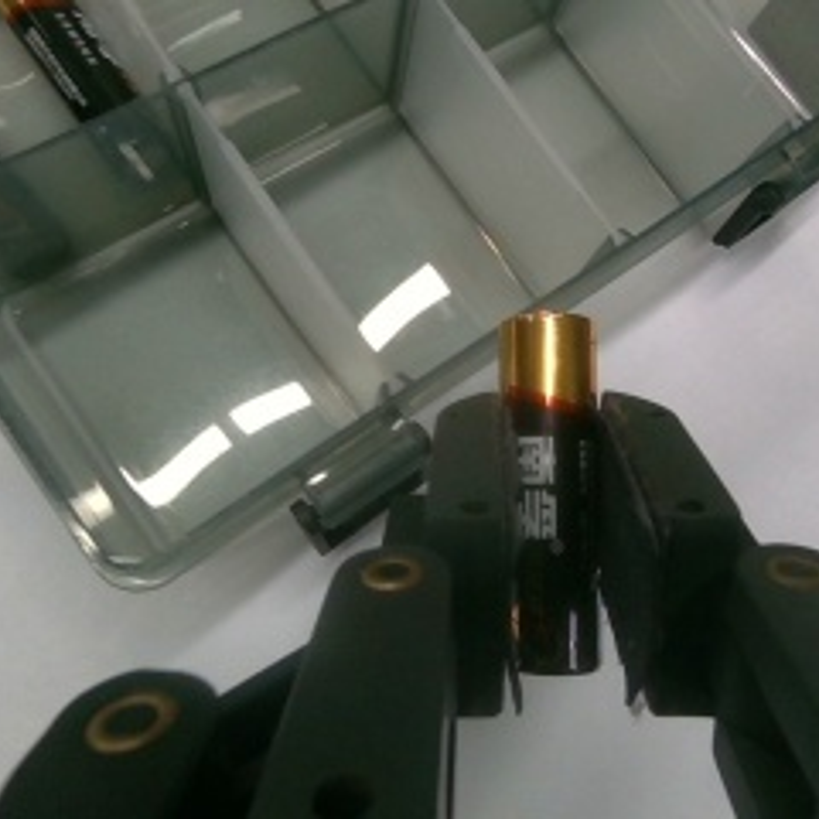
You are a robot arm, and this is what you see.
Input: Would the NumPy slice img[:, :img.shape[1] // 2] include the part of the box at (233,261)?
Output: yes
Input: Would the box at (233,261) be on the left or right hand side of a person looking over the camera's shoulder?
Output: left
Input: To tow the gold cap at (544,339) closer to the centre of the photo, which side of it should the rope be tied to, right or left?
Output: left
